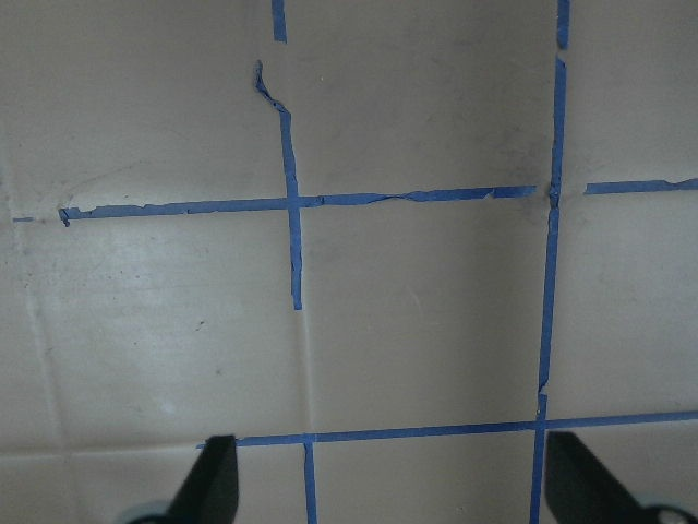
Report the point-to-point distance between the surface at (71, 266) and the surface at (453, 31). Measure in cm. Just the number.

39.5

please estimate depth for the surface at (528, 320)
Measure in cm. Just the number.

48.5

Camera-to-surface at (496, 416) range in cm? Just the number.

50.9

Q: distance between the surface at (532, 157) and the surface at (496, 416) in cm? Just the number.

25.7

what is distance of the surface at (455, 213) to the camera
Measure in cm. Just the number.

45.8

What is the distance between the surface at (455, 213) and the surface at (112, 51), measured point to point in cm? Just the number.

32.2

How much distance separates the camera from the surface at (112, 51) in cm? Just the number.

41.6

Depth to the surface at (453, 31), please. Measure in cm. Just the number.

42.2

